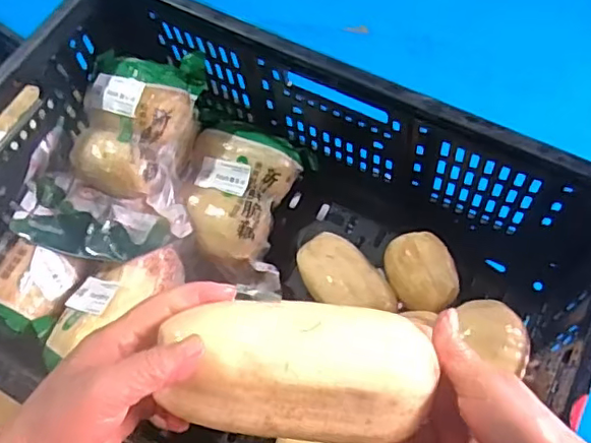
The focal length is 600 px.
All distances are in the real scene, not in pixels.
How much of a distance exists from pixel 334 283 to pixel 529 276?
243 mm

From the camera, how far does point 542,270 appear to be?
0.713 meters

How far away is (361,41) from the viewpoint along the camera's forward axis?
1737mm

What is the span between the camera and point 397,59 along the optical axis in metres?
1.720

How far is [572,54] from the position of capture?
1798mm

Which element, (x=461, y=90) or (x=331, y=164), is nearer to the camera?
(x=331, y=164)

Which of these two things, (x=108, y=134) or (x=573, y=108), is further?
(x=573, y=108)

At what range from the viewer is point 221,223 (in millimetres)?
692

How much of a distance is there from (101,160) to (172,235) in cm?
11.0

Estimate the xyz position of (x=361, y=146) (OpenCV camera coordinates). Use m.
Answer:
(0.075, -0.085, 0.681)

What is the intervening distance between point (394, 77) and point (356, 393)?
1.473 meters

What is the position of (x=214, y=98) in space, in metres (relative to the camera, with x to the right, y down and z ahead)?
(-0.101, -0.154, 0.759)

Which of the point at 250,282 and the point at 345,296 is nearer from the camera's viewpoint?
the point at 345,296

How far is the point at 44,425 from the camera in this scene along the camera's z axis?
1.042 ft

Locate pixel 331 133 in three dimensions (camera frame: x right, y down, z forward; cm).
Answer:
(4.1, -10.1, 69.0)

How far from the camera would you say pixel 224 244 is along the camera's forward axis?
69.5cm

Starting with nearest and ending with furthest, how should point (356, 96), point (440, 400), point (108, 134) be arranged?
point (440, 400)
point (356, 96)
point (108, 134)

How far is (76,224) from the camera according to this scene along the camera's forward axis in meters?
0.679

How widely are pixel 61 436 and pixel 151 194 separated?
39.0 cm

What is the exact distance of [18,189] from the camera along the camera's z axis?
0.681m

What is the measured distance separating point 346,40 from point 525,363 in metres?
1.309

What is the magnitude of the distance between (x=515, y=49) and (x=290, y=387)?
1.724 metres

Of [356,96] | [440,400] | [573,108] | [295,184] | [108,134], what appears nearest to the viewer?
[440,400]
